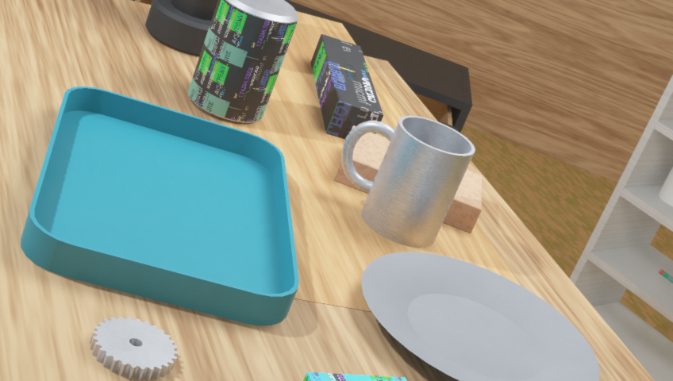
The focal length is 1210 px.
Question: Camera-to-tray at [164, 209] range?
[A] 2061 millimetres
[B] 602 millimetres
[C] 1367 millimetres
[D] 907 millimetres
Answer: D

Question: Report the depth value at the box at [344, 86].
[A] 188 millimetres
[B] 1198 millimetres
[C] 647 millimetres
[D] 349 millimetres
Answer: B

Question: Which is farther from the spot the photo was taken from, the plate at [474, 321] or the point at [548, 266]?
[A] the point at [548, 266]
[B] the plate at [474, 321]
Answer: A

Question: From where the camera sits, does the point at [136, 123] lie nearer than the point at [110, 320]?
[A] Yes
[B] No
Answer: B

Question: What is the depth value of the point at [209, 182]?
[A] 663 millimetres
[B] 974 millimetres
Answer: B

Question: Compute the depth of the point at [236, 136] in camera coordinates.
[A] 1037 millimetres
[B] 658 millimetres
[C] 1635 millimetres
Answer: A

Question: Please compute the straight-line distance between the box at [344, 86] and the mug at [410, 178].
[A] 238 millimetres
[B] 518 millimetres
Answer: A

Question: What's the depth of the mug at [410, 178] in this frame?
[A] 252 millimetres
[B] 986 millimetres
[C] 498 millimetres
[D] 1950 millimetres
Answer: B

